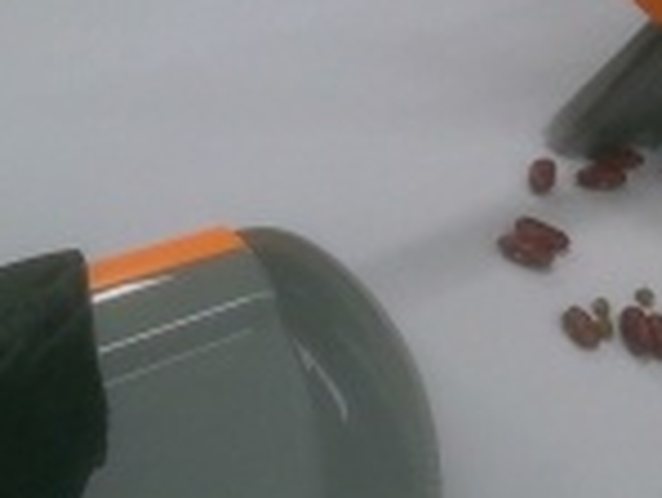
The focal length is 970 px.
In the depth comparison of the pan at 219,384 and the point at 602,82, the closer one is the pan at 219,384.
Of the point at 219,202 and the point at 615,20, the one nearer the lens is the point at 219,202.
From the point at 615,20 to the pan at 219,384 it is 10.3 inches.
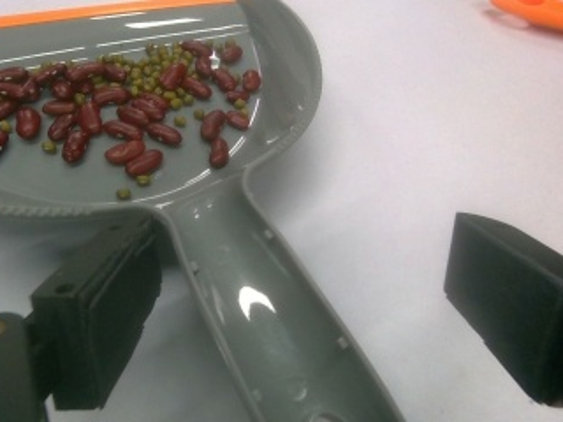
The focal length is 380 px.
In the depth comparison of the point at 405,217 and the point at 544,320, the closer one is the point at 544,320.
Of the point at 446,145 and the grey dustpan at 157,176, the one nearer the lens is the grey dustpan at 157,176.
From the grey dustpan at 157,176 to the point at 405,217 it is 4.2 inches.
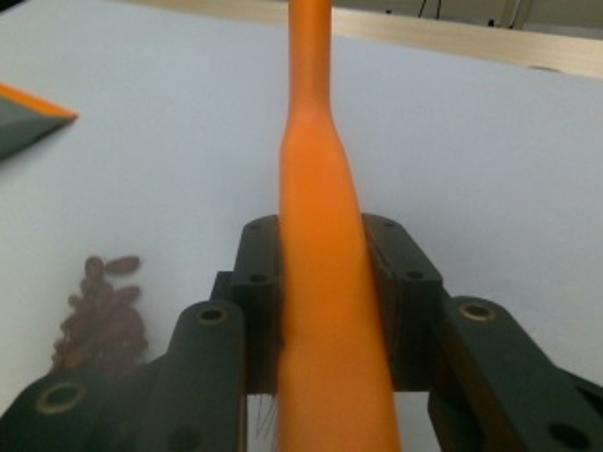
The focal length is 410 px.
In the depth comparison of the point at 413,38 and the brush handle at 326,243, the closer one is the brush handle at 326,243.
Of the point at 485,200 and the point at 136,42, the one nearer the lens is the point at 485,200.
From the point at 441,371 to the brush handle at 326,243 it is 1.3 inches.
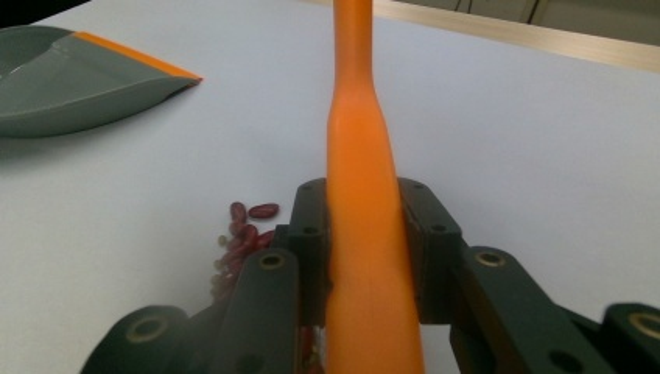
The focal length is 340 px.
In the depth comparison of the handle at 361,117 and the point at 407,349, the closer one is the point at 407,349.
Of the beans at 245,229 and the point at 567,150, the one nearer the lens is the beans at 245,229.
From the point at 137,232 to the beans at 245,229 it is 2.3 inches.
